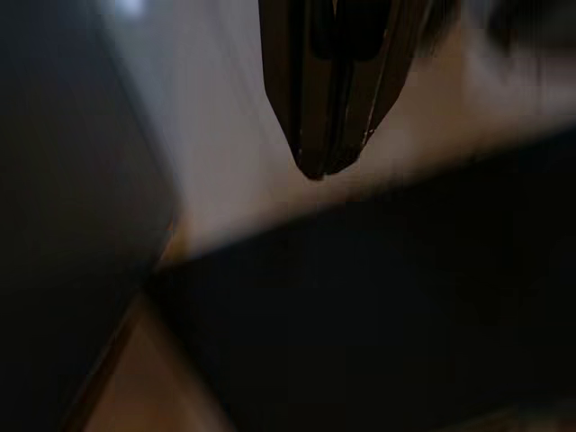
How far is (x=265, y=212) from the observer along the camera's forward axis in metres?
0.87

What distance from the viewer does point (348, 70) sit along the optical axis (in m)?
0.07

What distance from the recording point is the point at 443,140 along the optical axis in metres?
0.81

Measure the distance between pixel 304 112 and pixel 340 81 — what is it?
1.0cm

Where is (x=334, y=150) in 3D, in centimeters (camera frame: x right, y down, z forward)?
(1.2, -1.5, 9.1)

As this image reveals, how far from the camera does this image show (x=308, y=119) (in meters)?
0.08

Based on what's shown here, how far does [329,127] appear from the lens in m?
0.08

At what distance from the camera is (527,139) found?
2.755ft

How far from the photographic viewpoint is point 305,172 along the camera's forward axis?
0.335ft

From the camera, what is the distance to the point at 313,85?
0.07m

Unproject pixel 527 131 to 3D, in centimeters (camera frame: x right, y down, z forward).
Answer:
(55.0, -18.4, 83.4)

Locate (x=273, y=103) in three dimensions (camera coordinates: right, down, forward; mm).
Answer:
(-3, -24, 81)

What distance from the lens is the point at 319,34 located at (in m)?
0.07

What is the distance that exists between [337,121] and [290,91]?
13 mm

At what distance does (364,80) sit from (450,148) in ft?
2.76
